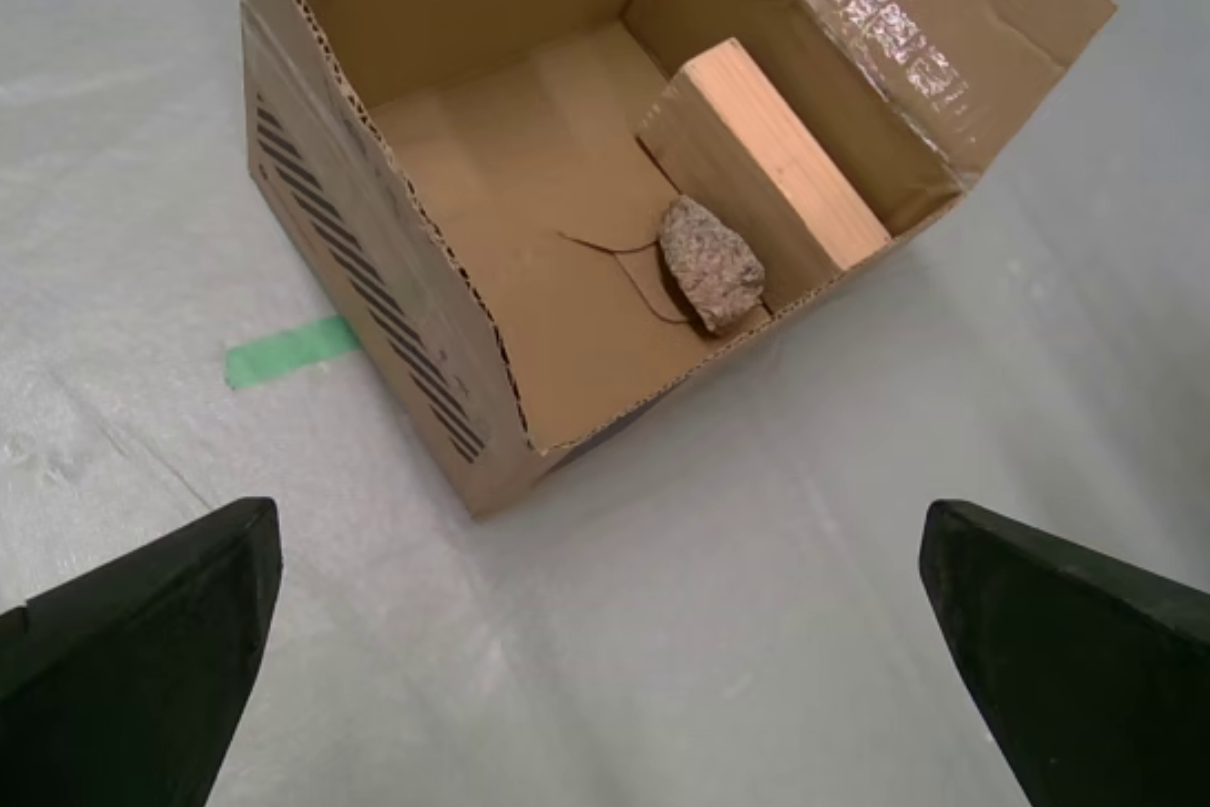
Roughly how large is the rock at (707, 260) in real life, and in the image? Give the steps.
Physical size ≈ 6.6 cm
Edge pixels: (668, 208), (745, 311)
Apparent size = √((745 − 668)² + (311 − 208)²) = 129 px
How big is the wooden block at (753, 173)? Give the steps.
Physical size ≈ 12.3 cm
Edge pixels: (676, 74), (833, 275)
Apparent size = √((833 − 676)² + (275 − 74)²) = 255 px
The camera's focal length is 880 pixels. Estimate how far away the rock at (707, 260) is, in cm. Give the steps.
Distance from the camera = focal length × physical size ÷ apparent size = 880 × 6.6 ÷ 129 = 45.0 cm
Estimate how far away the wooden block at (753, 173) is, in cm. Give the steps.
Distance from the camera = focal length × physical size ÷ apparent size = 880 × 12.3 ÷ 255 = 42.4 cm
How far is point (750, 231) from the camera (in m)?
0.440
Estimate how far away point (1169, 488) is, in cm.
48.9
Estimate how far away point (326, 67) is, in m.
0.236
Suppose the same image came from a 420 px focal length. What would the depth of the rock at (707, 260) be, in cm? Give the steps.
Distance from the camera = focal length × physical size ÷ apparent size = 420 × 6.6 ÷ 129 = 21.5 cm
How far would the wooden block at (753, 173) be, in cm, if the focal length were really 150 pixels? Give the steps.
Distance from the camera = focal length × physical size ÷ apparent size = 150 × 12.3 ÷ 255 = 7.2 cm
